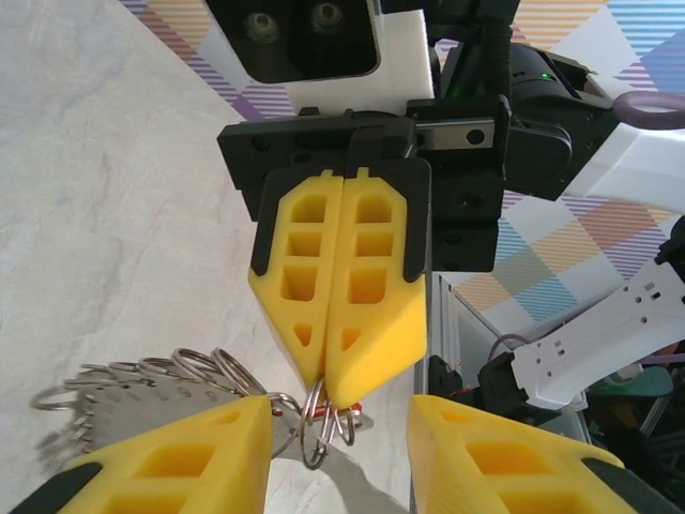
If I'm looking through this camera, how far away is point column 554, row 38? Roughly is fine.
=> 55 cm.
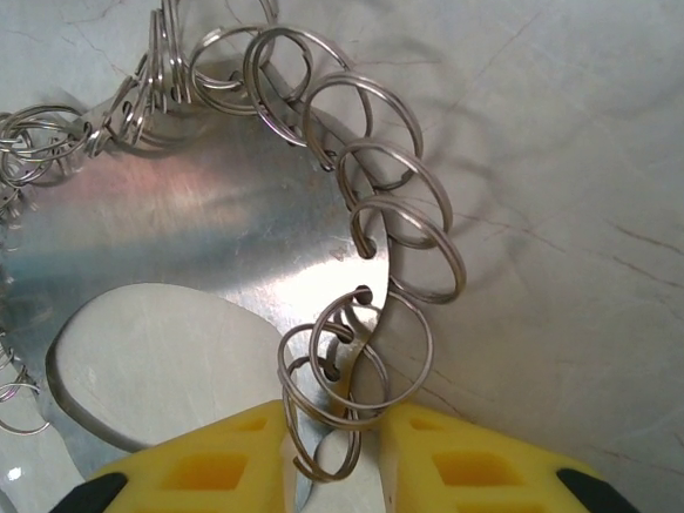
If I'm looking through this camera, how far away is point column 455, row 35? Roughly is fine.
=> 7 cm.
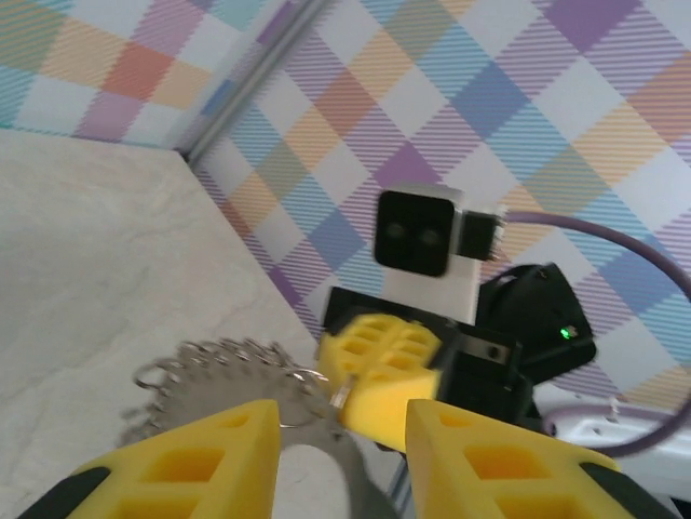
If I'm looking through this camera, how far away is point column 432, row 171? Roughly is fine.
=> 72 cm.
